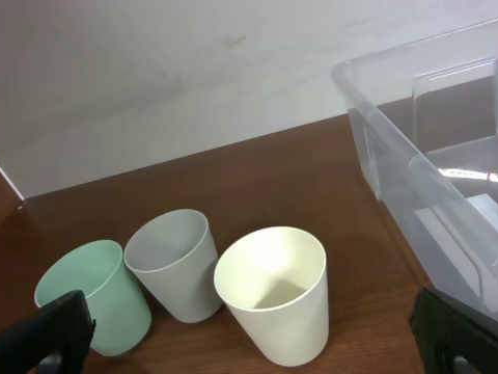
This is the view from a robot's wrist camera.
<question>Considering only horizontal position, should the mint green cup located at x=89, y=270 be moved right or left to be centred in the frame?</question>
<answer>Right.</answer>
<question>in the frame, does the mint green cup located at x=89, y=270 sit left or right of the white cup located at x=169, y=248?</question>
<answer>Left.</answer>
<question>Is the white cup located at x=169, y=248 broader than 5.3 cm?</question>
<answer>Yes.</answer>
